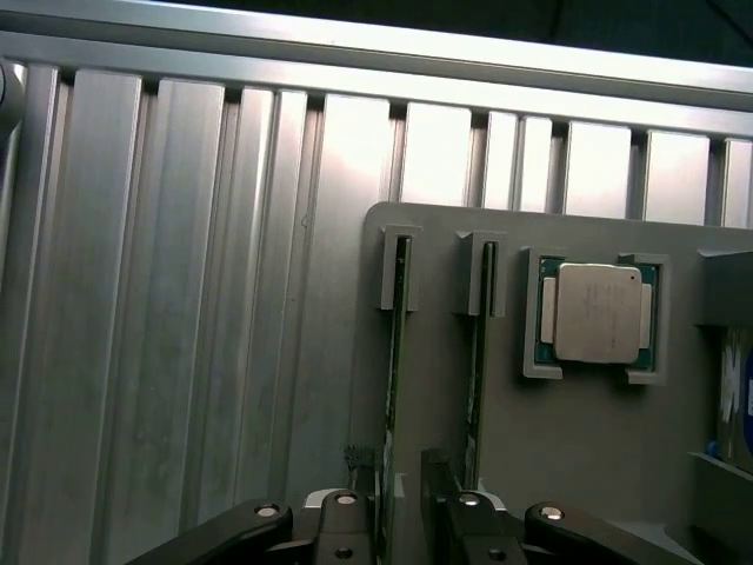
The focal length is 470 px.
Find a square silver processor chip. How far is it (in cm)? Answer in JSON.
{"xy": [597, 326], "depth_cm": 20.0}
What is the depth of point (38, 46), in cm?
21.9
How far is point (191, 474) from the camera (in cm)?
21.6
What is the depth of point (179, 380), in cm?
21.7
